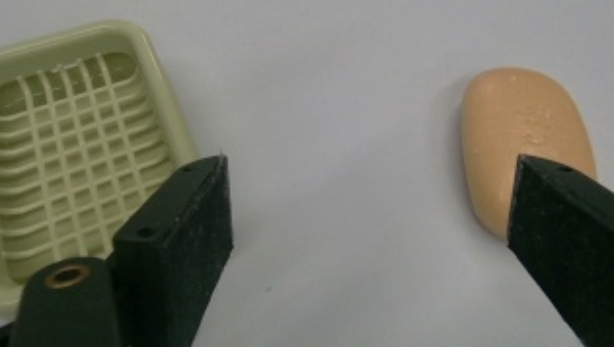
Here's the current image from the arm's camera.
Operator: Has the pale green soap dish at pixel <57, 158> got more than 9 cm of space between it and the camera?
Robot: yes
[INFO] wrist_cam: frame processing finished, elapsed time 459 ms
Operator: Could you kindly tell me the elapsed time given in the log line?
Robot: 459 ms
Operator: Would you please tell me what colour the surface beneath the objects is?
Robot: The surface is white.
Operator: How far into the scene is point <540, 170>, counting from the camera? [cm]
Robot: 8.8 cm
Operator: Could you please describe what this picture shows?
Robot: A pale green dish with a grid-like base and a peach-coloured, rounded bar that looks like soap lie on a plain white surface, with dark gripper jaws in front of them.
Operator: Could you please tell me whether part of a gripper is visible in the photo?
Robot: Yes, it is.
